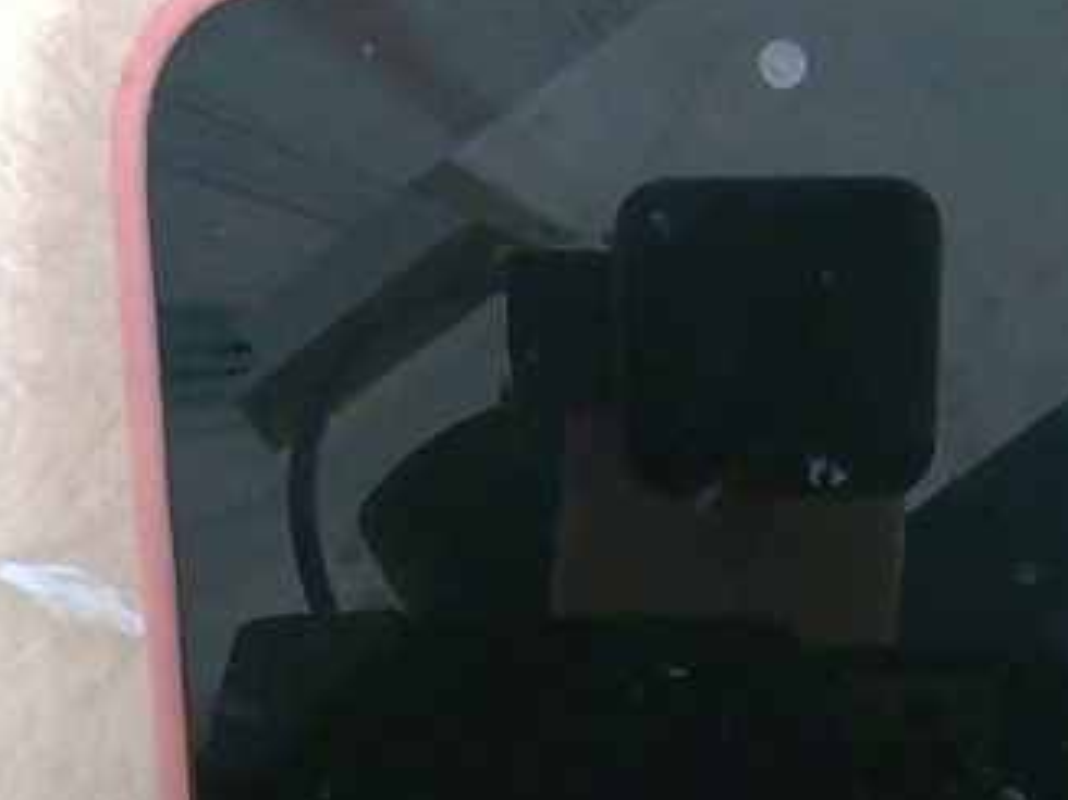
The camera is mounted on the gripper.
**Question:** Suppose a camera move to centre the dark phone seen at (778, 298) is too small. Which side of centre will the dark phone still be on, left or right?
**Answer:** right

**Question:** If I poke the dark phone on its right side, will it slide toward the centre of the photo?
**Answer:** yes

